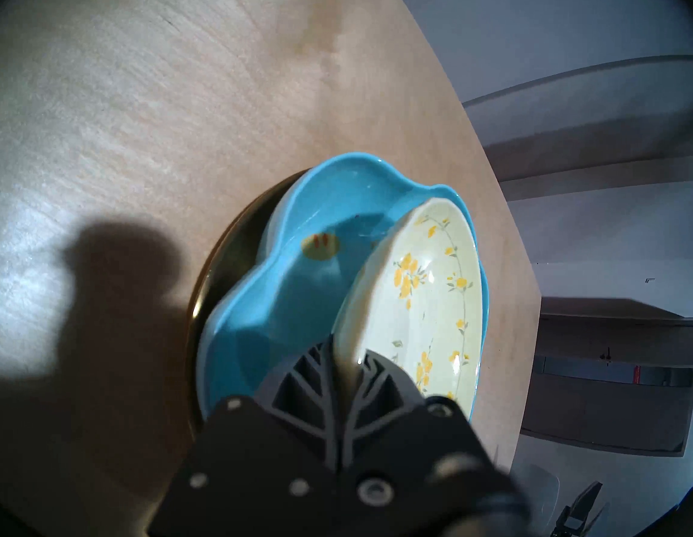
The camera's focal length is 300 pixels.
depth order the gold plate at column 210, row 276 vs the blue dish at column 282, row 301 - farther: The blue dish.
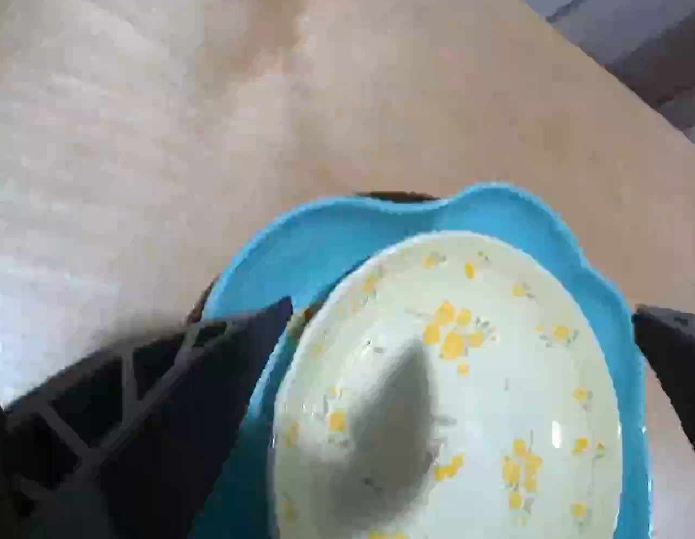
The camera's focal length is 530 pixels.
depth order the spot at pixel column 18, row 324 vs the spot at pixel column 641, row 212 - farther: The spot at pixel column 641, row 212.
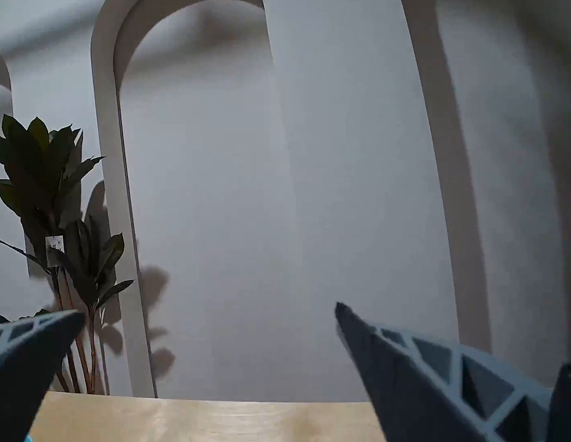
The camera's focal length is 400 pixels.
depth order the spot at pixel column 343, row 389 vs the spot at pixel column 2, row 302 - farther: The spot at pixel column 2, row 302.
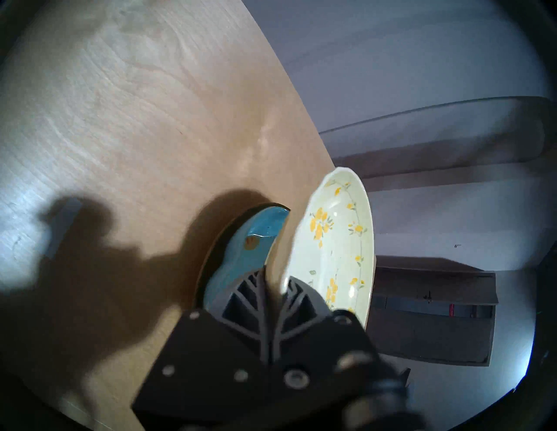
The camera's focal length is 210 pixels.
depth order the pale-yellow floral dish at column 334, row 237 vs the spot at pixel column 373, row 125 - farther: The spot at pixel column 373, row 125.
